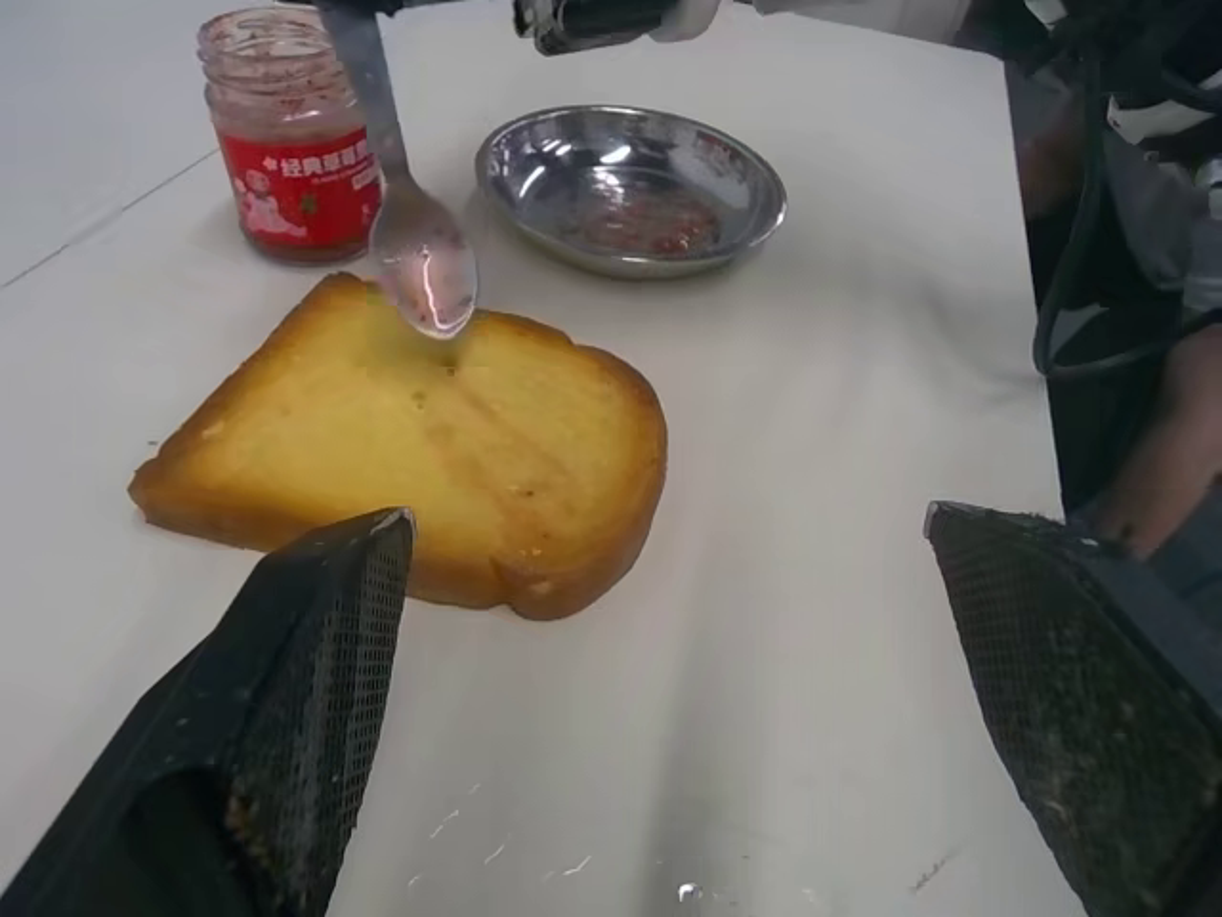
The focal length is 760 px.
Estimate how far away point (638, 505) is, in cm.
21.9
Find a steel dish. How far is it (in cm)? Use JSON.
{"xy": [631, 180], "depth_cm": 37.4}
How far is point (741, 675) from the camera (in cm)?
20.8
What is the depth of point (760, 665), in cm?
21.0
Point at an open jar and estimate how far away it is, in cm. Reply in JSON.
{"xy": [291, 136], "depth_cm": 26.7}
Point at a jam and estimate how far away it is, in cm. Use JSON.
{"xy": [436, 289], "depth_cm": 23.6}
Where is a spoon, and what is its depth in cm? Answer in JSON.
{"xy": [407, 234], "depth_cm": 23.5}
